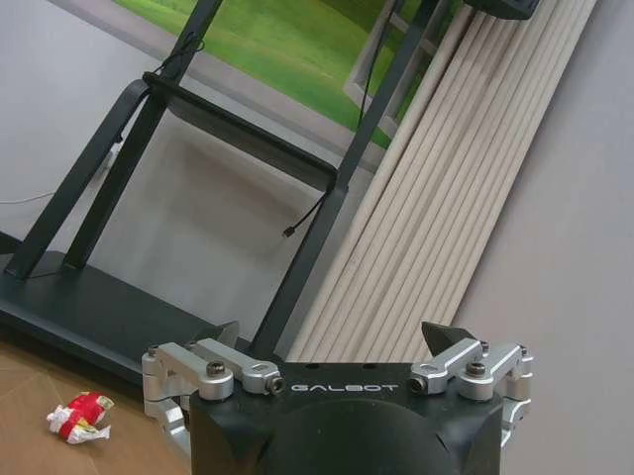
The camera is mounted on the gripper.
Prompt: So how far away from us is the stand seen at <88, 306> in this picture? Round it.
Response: Estimated at 82 cm.

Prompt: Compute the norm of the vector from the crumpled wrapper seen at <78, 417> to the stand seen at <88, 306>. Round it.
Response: It's about 32 cm.

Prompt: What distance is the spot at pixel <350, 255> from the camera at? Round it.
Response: Estimated at 104 cm.

